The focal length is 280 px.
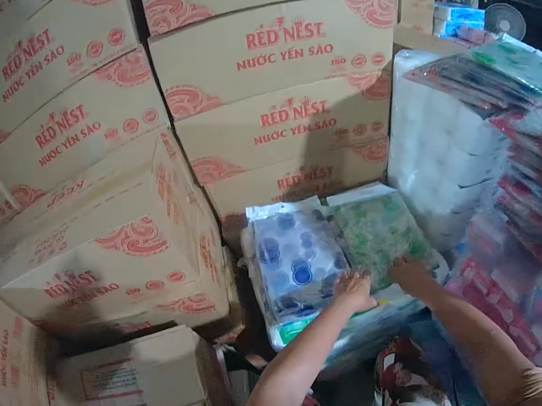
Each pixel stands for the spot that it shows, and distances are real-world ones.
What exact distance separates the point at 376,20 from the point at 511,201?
51.4 cm

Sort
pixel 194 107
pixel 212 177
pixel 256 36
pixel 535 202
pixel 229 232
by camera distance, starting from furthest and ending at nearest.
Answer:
1. pixel 229 232
2. pixel 212 177
3. pixel 194 107
4. pixel 256 36
5. pixel 535 202

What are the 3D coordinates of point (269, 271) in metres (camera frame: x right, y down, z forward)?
(-0.006, 0.164, 0.671)

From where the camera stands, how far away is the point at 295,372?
12.10 inches

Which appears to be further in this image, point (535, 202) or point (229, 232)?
point (229, 232)

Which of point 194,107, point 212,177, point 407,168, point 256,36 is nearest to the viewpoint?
point 256,36

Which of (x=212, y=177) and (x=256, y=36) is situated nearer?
(x=256, y=36)

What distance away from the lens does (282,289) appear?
0.639 m

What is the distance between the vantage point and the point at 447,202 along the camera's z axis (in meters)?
0.586

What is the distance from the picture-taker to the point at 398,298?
61.5cm

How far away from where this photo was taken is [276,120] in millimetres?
715

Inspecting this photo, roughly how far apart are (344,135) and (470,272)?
507mm

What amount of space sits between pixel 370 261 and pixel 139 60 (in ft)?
2.424

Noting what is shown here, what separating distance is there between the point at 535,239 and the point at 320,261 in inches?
18.74

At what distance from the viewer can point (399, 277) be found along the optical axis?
53.8cm

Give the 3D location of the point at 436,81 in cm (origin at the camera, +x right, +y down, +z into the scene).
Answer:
(31.1, -24.9, 45.3)

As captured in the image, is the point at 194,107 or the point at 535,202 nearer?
the point at 535,202

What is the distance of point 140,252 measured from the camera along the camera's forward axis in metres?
0.478

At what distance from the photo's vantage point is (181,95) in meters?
0.615

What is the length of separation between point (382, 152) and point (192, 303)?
703 millimetres

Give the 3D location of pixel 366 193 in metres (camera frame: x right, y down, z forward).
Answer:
(0.288, -0.031, 0.828)

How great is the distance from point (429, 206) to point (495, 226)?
0.273 metres

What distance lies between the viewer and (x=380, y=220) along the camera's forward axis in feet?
2.380
